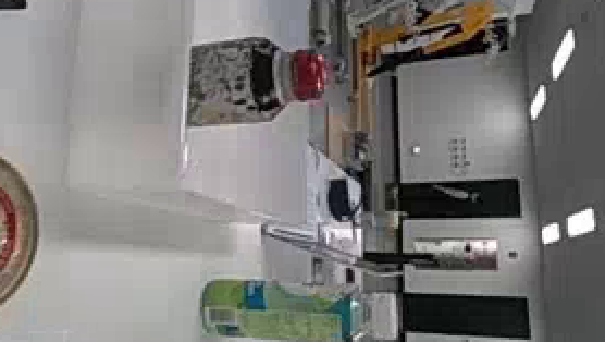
> The point at (510,127) vs the point at (157,88): how much deeper into the scene is the first? (in cm) Return JSON.
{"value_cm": 812.7}
> Distance of the point at (190,332) from the lens? (in cm) Return JSON.
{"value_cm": 42.9}
> i need the depth for the point at (451,273)
(in cm) Return JSON.
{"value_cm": 826.4}
> Please compare the point at (133,216) and the point at (212,175) and say which is nearer to the camera. Return JSON.
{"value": "point at (133,216)"}
> How far away does the point at (212,88) sit from the point where this was shot? (in cm) Return JSON.
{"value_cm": 35.3}
> Kindly provide the distance between the point at (133,216) and the point at (212,88). (in cm) Return JSON.
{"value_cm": 11.7}
> Report the point-to-point distance between the point at (157,88) and the point at (212,175). (in cm) Return JSON.
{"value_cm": 22.4}
> Compute the norm of the vector from the point at (451,273) to the point at (510,127). (in cm) Return JSON.
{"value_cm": 266.6}
